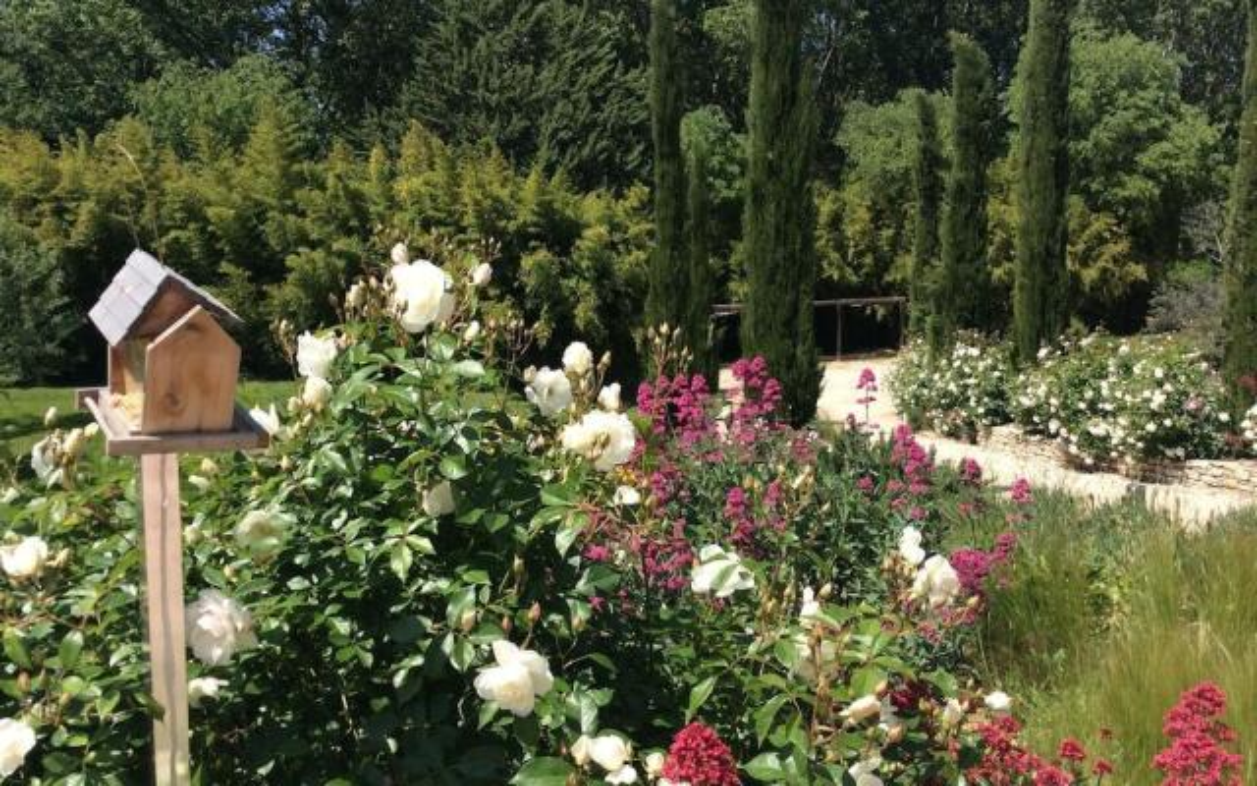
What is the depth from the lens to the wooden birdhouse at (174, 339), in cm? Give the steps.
Opposite edges: (140, 249), (140, 454)
True size across the line of sight ~ 28.5 cm
Size in pixels = 454 - 249 = 205 px
Focal length ~ 1110 px
Depth = focal length * true size / size in pixels = 1110 * 28.5 / 205 = 154.3 cm
